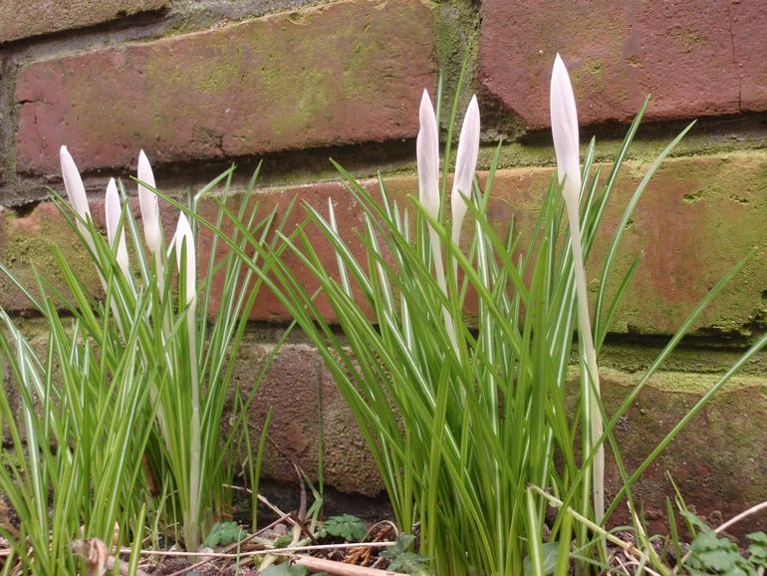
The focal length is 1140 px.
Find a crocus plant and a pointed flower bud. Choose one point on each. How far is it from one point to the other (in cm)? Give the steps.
Crocus plant: at (571, 201), depth ≈ 36.3 cm
Pointed flower bud: at (465, 166), depth ≈ 37.9 cm
Gap in the image plane ≈ 3.5 cm
Depth gap = 37.9 - 36.3 = 1.6 cm
Total distance = √(gap in the image plane² + depth gap²) = √(3.5² + 1.6²) = 3.8 cm
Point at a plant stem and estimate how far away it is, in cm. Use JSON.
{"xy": [590, 363], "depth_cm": 37.6}
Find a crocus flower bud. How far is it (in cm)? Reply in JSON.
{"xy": [566, 132], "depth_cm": 35.5}
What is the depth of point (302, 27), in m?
0.534
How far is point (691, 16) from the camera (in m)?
0.444
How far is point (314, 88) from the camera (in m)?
0.532
